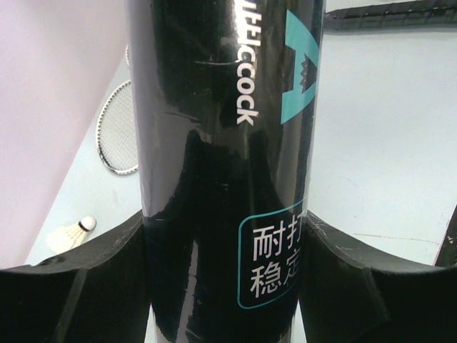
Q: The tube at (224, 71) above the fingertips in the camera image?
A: yes
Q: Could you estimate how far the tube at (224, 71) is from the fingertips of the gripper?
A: roughly 9.0 centimetres
